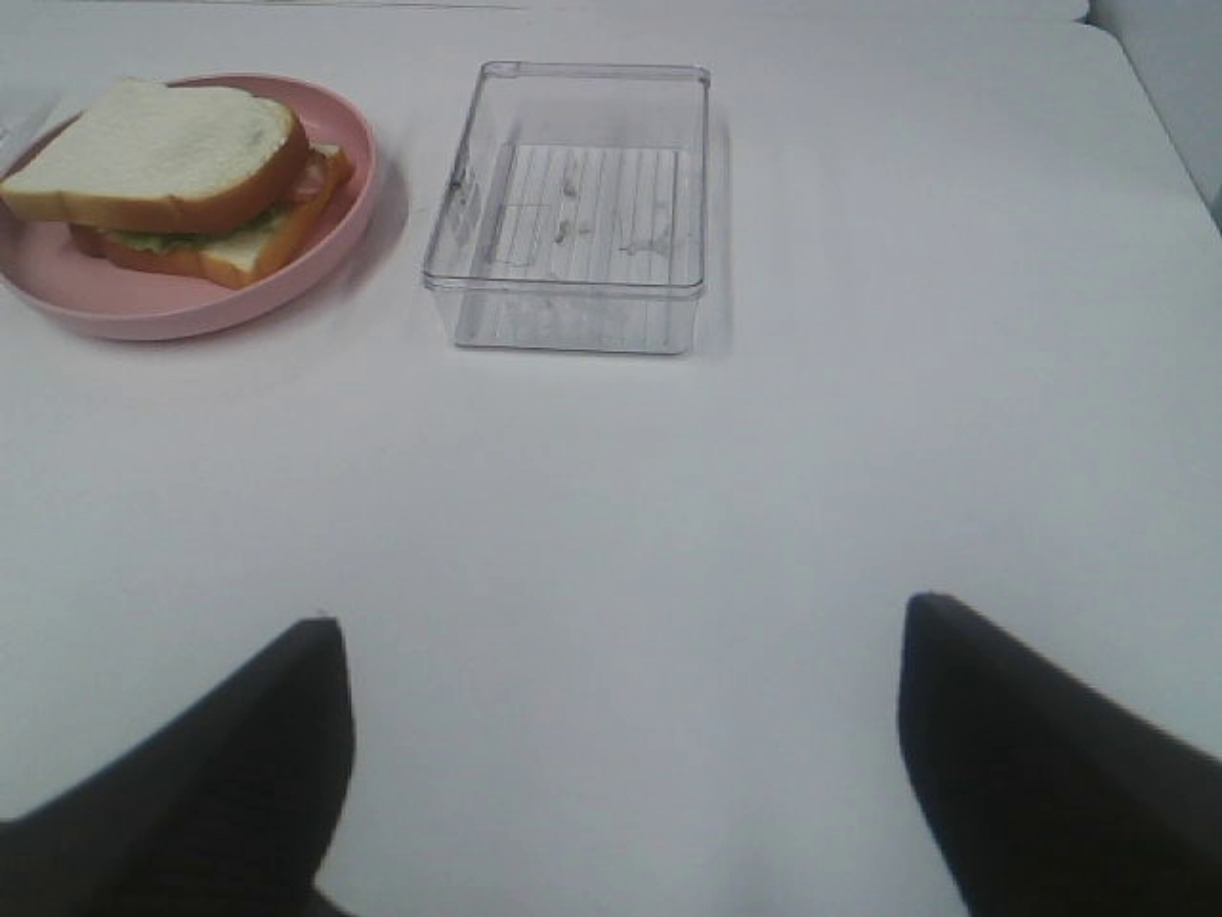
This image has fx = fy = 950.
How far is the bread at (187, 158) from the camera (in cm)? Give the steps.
Actual size ≈ 12.9 cm
Edge pixels: (43, 147), (300, 168)
Apparent size = sqrt((300 - 43)^2 + (168 - 147)^2) = 258 px
Distance from the camera = focal length * actual size / apparent size = 950 * 12.9 / 258 = 47.5 cm
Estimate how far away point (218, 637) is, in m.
0.376
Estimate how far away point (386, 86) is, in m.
0.621
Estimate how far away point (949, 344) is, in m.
0.471
